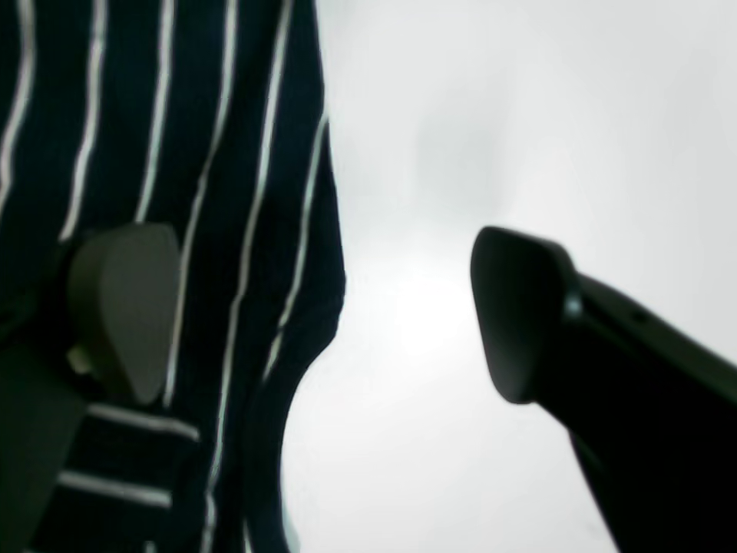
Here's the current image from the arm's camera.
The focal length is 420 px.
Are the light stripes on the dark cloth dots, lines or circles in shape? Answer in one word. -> Lines
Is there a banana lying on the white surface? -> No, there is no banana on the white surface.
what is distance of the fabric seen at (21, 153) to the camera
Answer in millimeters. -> 152 millimetres
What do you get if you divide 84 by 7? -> Dividing 84 by 7 gives 12.
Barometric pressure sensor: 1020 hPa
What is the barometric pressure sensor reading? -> 1020 hPa
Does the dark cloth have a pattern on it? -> Yes, it does.
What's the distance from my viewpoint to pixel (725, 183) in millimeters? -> 271 millimetres
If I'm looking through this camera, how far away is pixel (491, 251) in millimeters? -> 92 millimetres
